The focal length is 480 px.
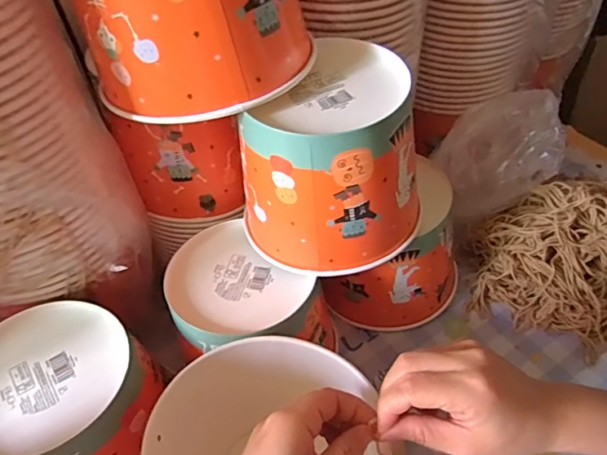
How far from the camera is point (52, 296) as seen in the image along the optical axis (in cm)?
42.5

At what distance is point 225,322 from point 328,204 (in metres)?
0.131

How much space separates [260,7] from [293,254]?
18.6 cm

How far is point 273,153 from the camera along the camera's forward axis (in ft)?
1.156

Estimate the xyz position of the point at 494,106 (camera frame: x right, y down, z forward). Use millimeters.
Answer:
(208, -130, 517)

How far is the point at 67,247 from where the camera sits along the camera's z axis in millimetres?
403

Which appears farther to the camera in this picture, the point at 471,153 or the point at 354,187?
the point at 471,153

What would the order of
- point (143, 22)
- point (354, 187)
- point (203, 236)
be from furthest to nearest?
point (203, 236), point (354, 187), point (143, 22)

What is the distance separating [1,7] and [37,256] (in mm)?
172

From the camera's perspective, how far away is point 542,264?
0.501 m

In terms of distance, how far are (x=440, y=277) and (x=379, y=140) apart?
219mm

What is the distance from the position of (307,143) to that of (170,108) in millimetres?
98

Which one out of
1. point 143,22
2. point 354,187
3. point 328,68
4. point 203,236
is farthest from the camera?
point 203,236

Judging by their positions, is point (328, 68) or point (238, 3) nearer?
point (238, 3)

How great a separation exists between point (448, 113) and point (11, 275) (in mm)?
479

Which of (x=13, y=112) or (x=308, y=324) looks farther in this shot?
(x=308, y=324)

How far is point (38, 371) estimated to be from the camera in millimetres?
388

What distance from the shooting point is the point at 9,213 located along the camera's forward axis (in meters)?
0.363

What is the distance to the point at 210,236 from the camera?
47.1cm

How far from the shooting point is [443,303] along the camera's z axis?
0.534 m

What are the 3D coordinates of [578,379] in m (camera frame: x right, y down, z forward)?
(0.294, 0.162, 0.481)

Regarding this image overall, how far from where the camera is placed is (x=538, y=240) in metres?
0.513

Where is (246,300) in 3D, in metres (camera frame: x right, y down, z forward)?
(-0.047, 0.064, 0.419)
